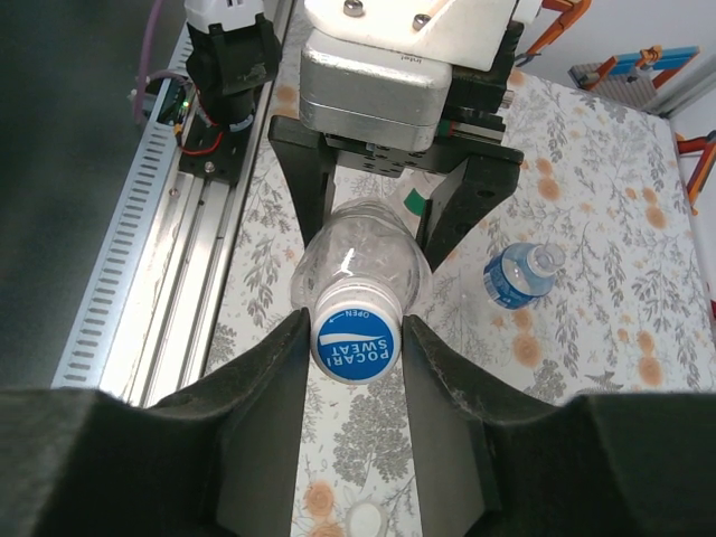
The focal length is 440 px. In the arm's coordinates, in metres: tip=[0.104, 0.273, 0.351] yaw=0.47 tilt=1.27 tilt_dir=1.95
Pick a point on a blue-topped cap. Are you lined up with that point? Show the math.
Blue-topped cap: at (356, 341)
Going straight down, the gripper lands at: (355, 323)
Error right in the picture ≈ -0.001 m
Error up in the picture ≈ -0.008 m
Picture right, in the arm's axes = (cos(yaw), sin(yaw)) = (cos(0.47), sin(0.47)) = (0.892, 0.453)
Picture up, in the arm's axes = (-sin(yaw), cos(yaw)) = (-0.453, 0.892)
Move = error right × picture right + error up × picture up = -0.001 × (0.892, 0.453) + (-0.008) × (-0.453, 0.892) = (0.003, -0.008) m
New position = tip + move = (0.104, 0.273) + (0.003, -0.008) = (0.107, 0.265) m
Distance to move = √(0.003² + (-0.008)²) = 0.009 m
Lined up (within 0.02 m)? 0.009 < 0.02, so yes
